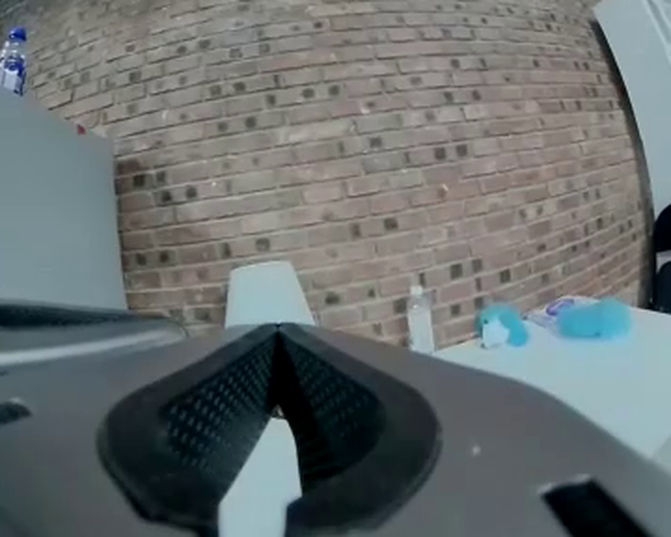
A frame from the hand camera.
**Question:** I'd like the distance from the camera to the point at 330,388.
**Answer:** ~8.8 centimeters

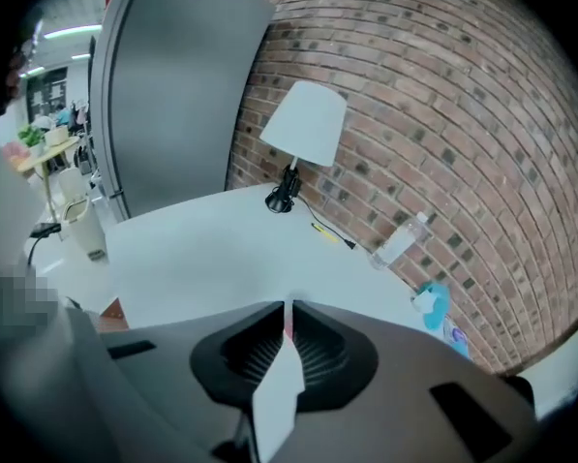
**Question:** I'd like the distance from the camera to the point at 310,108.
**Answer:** ~26.6 centimeters

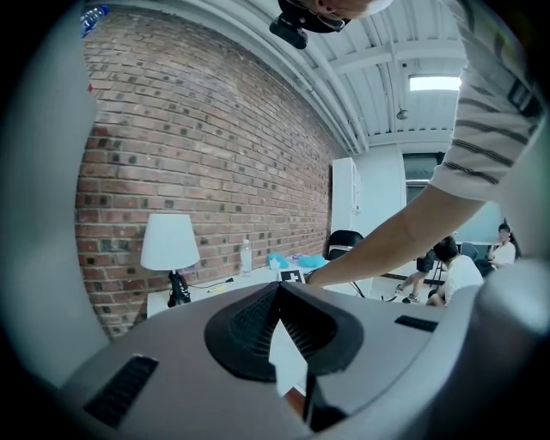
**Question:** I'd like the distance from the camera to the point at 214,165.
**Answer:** ~61.6 centimeters

